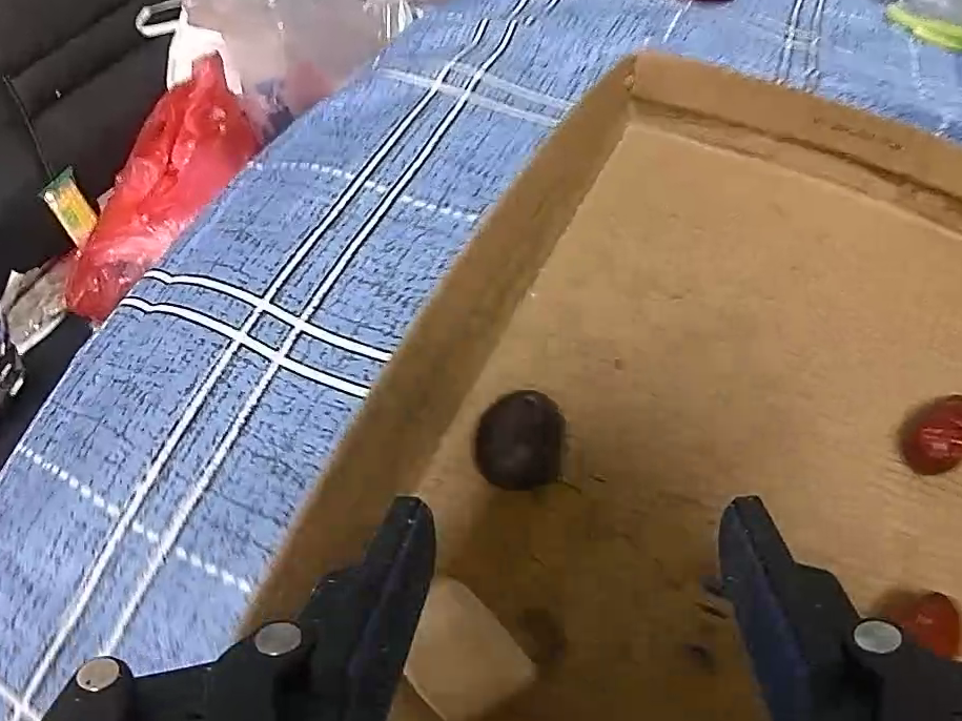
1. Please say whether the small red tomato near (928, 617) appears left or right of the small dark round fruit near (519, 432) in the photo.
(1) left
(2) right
2
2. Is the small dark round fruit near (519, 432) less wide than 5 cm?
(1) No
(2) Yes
2
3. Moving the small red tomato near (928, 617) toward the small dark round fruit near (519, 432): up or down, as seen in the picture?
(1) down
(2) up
2
